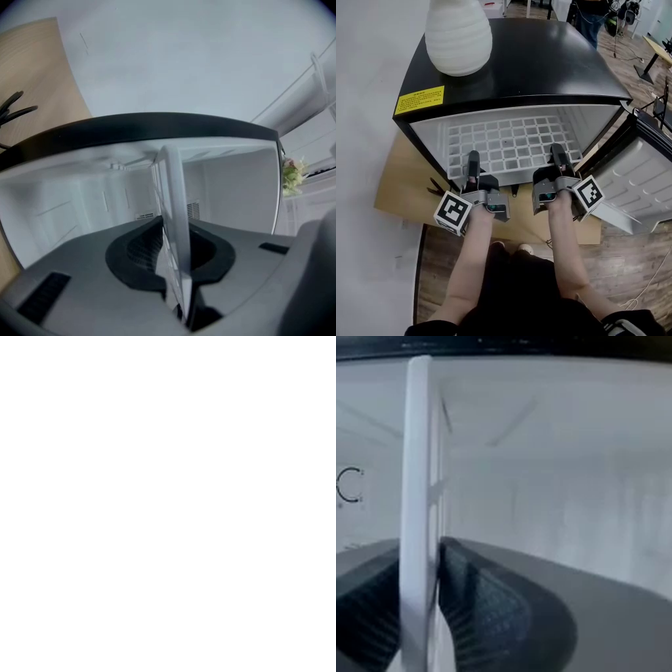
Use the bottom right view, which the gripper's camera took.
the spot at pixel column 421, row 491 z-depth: 8cm.
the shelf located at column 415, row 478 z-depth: 8cm.
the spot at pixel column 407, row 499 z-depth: 8cm.
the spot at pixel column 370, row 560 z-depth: 8cm.
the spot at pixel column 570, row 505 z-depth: 29cm.
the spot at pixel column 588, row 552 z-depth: 30cm.
